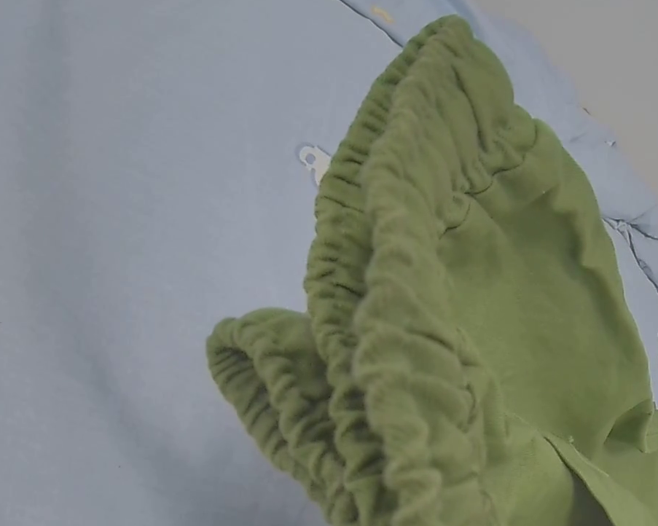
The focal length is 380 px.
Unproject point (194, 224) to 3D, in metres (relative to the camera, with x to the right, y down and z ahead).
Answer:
(-0.056, -0.017, 0.164)

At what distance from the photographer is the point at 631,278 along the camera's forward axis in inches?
21.31

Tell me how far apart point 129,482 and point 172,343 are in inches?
1.92

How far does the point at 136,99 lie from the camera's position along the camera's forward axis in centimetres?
18.5

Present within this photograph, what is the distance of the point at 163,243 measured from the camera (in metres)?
0.153

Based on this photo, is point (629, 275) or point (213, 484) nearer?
point (213, 484)

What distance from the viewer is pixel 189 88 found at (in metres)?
0.207

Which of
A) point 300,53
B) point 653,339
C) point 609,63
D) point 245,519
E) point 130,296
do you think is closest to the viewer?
point 245,519

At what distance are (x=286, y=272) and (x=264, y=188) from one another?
1.87 inches

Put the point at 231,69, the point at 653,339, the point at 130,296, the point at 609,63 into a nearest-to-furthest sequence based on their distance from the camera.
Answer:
1. the point at 130,296
2. the point at 231,69
3. the point at 653,339
4. the point at 609,63

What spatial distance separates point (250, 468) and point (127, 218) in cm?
10.6

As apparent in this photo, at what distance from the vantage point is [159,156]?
17.4 centimetres

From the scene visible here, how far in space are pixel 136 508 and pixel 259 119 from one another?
196mm

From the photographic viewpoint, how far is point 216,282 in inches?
6.09

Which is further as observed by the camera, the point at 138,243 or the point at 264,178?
the point at 264,178

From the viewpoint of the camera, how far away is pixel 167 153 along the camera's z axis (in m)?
0.177

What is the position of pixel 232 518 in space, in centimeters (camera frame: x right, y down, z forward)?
(-3.7, 8.0, 10.7)

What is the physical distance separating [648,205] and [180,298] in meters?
0.850

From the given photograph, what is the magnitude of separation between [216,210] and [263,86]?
108 millimetres

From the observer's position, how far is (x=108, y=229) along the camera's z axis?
5.67 inches

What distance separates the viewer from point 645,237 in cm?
64.4

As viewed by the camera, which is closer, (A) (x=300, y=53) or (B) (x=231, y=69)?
(B) (x=231, y=69)

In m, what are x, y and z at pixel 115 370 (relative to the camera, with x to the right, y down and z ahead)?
(-0.072, 0.031, 0.119)
